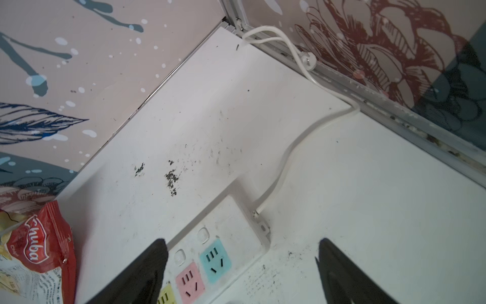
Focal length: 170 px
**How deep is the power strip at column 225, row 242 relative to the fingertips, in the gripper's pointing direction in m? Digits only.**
0.082

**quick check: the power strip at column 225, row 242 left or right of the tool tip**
left

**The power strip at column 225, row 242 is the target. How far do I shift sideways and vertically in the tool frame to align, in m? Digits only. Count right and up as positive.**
-0.019, -0.108

